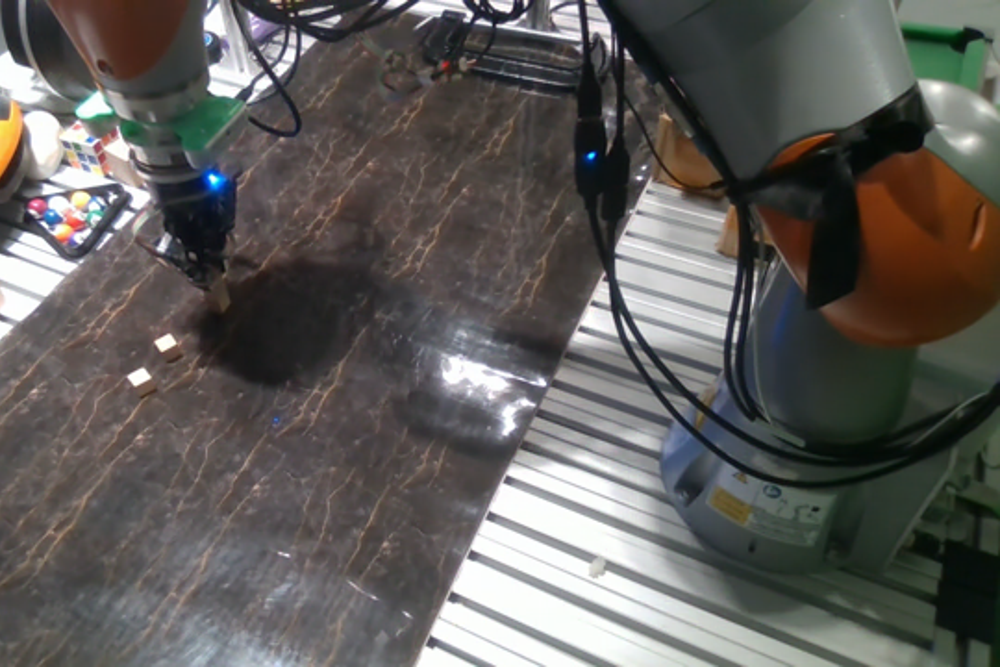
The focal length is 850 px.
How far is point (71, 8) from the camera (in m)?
0.671
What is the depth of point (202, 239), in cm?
91.8
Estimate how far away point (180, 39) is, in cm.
71.6
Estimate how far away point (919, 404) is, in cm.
64.8
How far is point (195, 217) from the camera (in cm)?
90.2
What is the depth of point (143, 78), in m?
0.727
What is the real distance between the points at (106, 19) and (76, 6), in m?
0.024
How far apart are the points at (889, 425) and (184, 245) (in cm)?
69.0
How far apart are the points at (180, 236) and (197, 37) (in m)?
0.225
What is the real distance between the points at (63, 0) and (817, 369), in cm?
65.2
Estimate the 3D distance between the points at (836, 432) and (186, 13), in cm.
61.3
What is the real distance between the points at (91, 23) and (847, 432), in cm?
66.7
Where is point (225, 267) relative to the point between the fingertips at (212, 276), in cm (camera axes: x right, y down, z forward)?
1.5, -1.1, 0.2
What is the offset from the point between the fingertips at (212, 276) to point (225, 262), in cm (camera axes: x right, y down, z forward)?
1.6, -1.7, -0.5
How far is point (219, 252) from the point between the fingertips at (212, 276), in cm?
3.3
